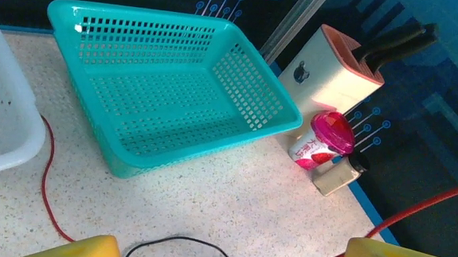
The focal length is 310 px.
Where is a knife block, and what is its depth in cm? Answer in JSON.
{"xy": [323, 79], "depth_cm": 56.2}
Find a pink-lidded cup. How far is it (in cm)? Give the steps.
Position in the image: (328, 138)
Endpoints: (288, 152), (350, 126)
Size in the image = √((350 − 288)² + (152 − 126)²) = 67 px
Actual size ≈ 12.9 cm
Distance = focal length × actual size ÷ size in the image = 310 × 12.9 ÷ 67 = 59.7 cm
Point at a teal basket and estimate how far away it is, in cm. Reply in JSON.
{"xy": [174, 87], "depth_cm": 57.3}
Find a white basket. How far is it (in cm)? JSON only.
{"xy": [8, 128], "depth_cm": 30.1}
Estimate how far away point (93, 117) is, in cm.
32.4
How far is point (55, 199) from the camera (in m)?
0.358
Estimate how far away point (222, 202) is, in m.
0.484
